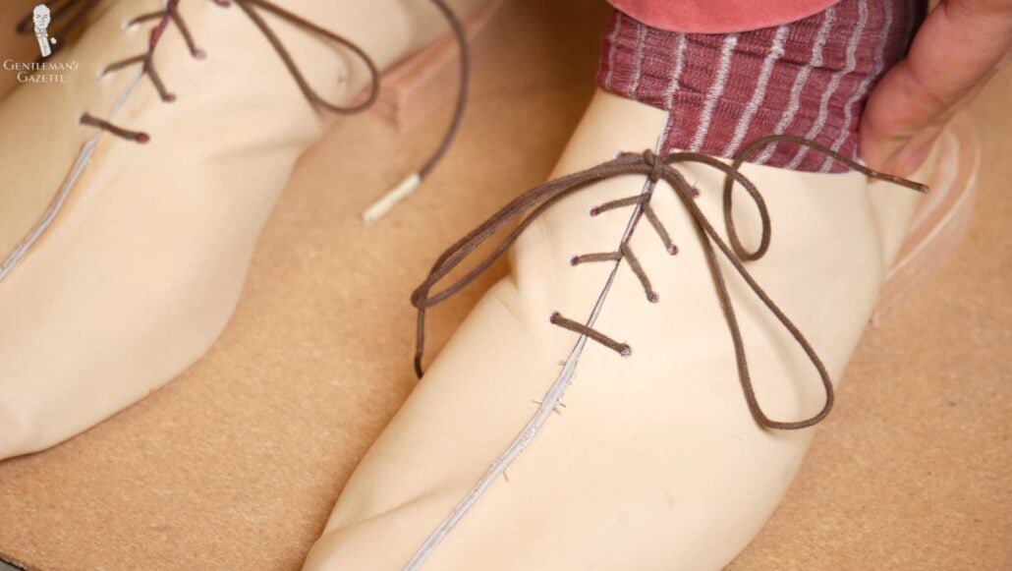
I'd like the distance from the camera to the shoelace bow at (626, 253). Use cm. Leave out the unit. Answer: 57.9
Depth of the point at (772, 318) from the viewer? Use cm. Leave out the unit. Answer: 59.1
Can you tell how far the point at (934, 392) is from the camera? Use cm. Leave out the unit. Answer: 65.4
